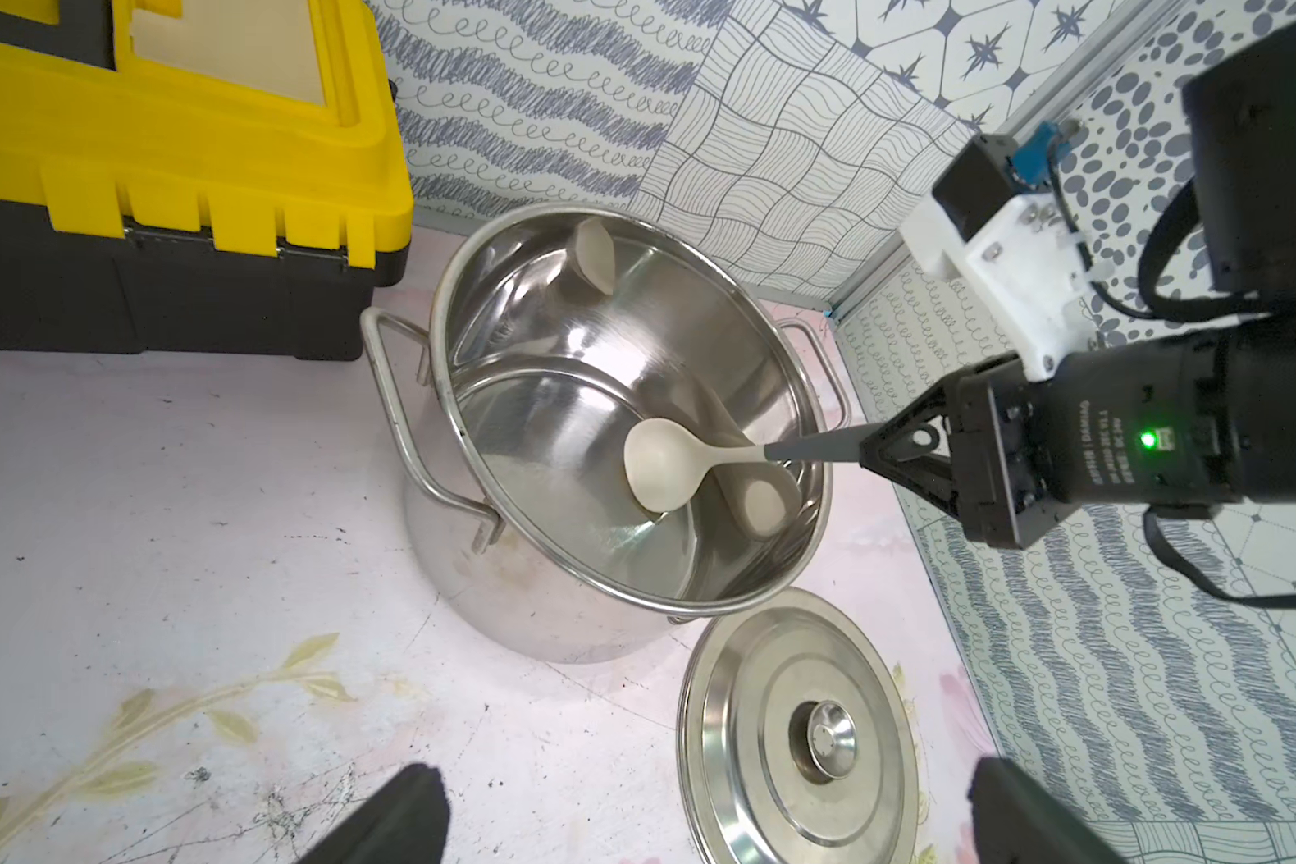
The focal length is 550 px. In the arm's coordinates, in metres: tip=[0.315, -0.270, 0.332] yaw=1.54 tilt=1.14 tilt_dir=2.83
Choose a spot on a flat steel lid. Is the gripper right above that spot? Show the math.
Flat steel lid: at (800, 768)
Where the gripper would land: (429, 852)
Gap right in the picture ≈ 0.270 m
Gap up in the picture ≈ 0.059 m
Picture right, in the arm's axes = (cos(yaw), sin(yaw)) = (cos(1.54), sin(1.54)) = (0.031, 1.000)
Picture up, in the arm's axes = (-sin(yaw), cos(yaw)) = (-1.000, 0.031)
Move = gap right · picture right + gap up · picture up = 0.270 · (0.031, 1.000) + 0.059 · (-1.000, 0.031) = (-0.051, 0.272) m
Goal = tip + move = (0.315, -0.270) + (-0.051, 0.272) = (0.264, 0.002) m
Distance to move = √((-0.051)² + 0.272²) = 0.277 m
Lined up (within 0.02 m)? 0.277 ≥ 0.02, so no
